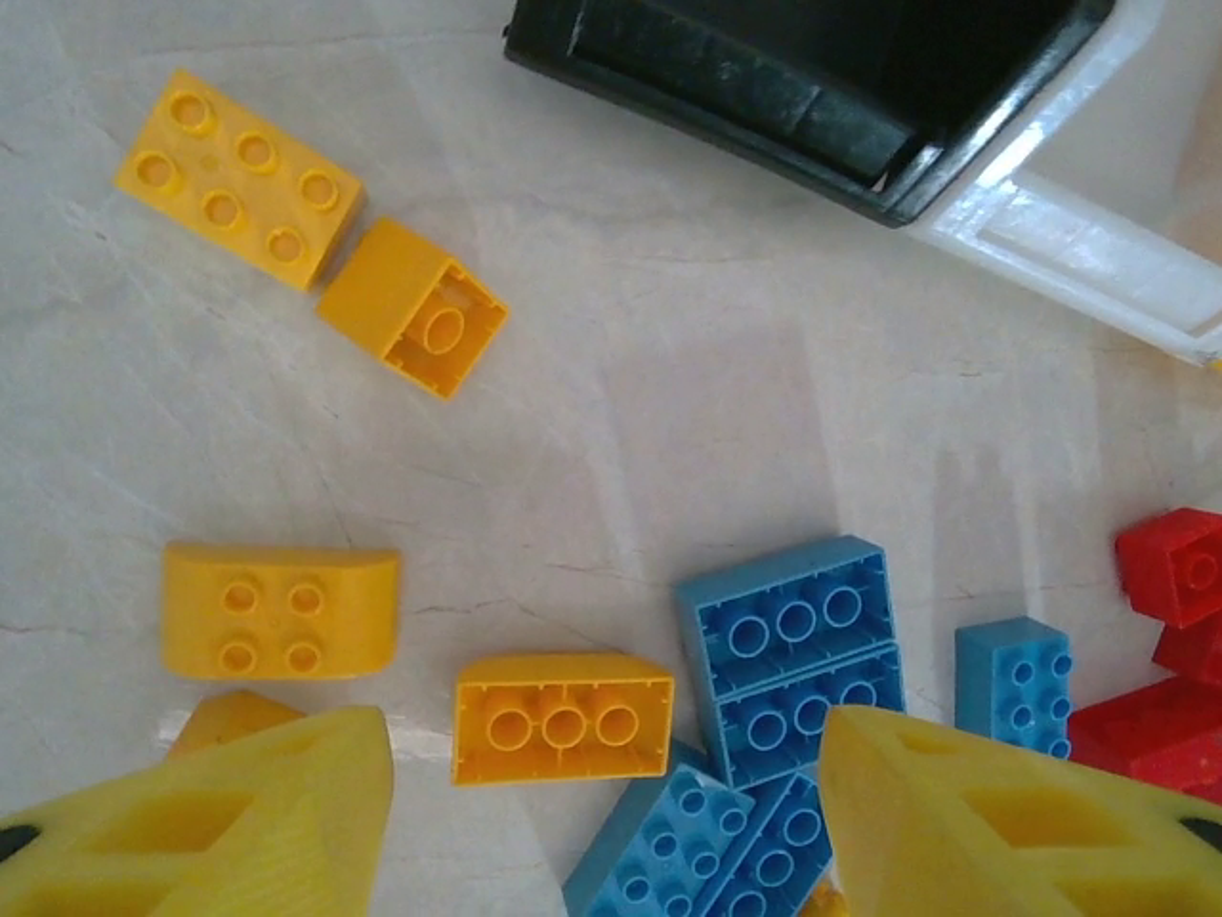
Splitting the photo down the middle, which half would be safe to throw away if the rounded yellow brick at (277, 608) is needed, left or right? right
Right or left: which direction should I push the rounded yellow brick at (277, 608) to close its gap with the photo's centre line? right
